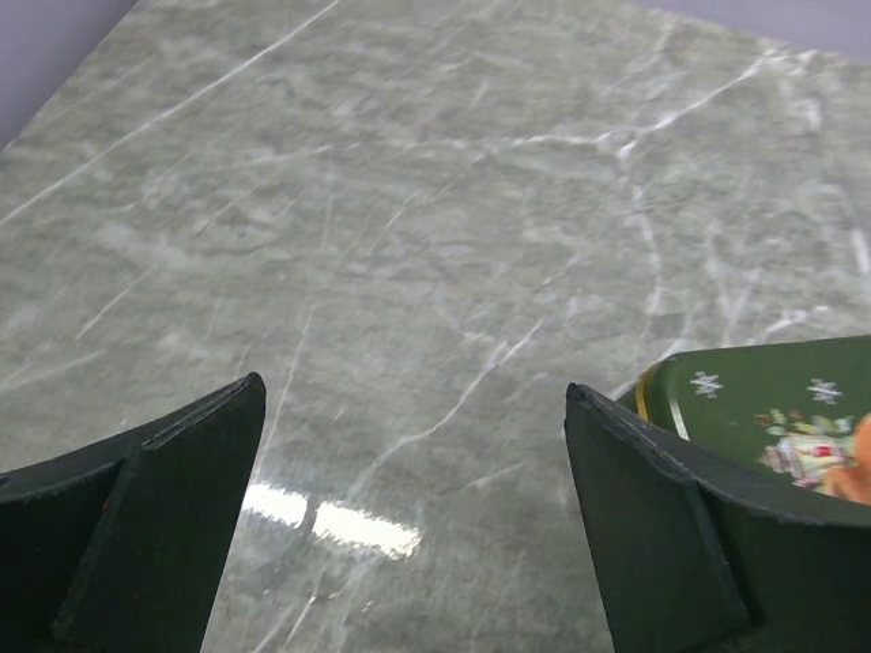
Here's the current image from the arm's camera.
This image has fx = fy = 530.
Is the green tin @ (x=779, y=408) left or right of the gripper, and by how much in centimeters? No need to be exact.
12 centimetres to the right.
